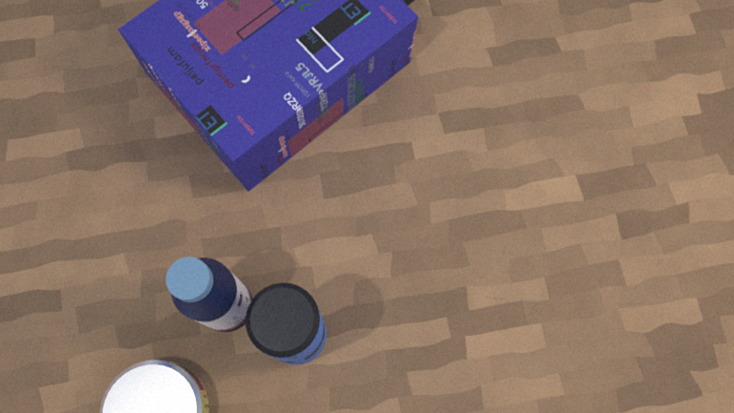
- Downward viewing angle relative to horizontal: 74 deg
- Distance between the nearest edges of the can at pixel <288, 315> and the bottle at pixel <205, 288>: 2 cm
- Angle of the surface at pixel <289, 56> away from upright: 90 deg
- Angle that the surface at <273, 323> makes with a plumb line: 90 deg
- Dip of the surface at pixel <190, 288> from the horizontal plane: 0 deg
